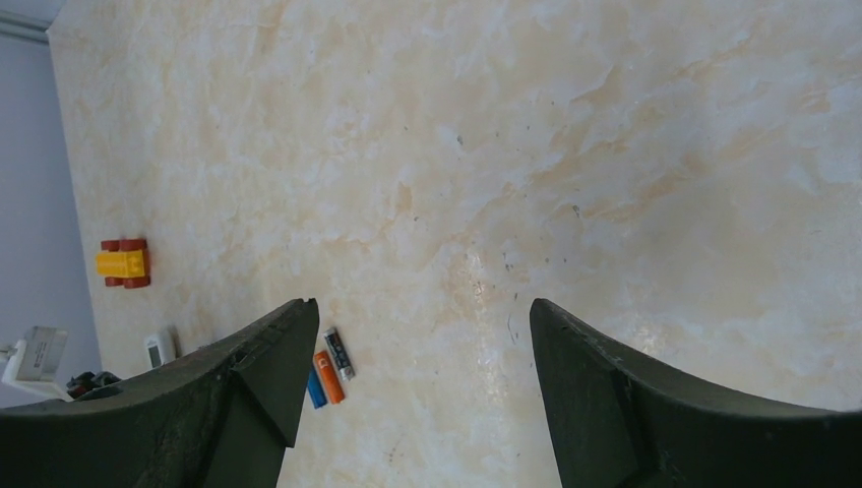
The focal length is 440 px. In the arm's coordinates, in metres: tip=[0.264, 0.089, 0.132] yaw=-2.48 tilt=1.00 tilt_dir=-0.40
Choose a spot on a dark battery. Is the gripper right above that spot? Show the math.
Dark battery: at (330, 336)
Where the gripper would land: (552, 276)
Offset right in the picture ≈ -0.179 m
Offset up in the picture ≈ -0.059 m
Picture right, in the arm's axes = (cos(yaw), sin(yaw)) = (cos(-2.48), sin(-2.48)) = (-0.789, -0.614)
Picture up, in the arm's axes = (-sin(yaw), cos(yaw)) = (0.614, -0.789)
Move = offset right × picture right + offset up × picture up = -0.179 × (-0.789, -0.614) + (-0.059) × (0.614, -0.789) = (0.105, 0.156) m
New position = tip + move = (0.264, 0.089) + (0.105, 0.156) = (0.369, 0.245) m
Length of the move = √(0.105² + 0.156²) = 0.188 m
Lined up (within 0.02 m)? 0.188 ≥ 0.02, so no
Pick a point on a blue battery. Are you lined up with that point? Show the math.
Blue battery: at (315, 399)
Where the gripper would land: (552, 276)
Offset right in the picture ≈ -0.201 m
Offset up in the picture ≈ -0.117 m
Picture right, in the arm's axes = (cos(yaw), sin(yaw)) = (cos(-2.48), sin(-2.48)) = (-0.789, -0.614)
Picture up, in the arm's axes = (-sin(yaw), cos(yaw)) = (0.614, -0.789)
Move = offset right × picture right + offset up × picture up = -0.201 × (-0.789, -0.614) + (-0.117) × (0.614, -0.789) = (0.087, 0.216) m
New position = tip + move = (0.264, 0.089) + (0.087, 0.216) = (0.351, 0.305) m
Length of the move = √(0.087² + 0.216²) = 0.233 m
Lined up (within 0.02 m)? 0.233 ≥ 0.02, so no
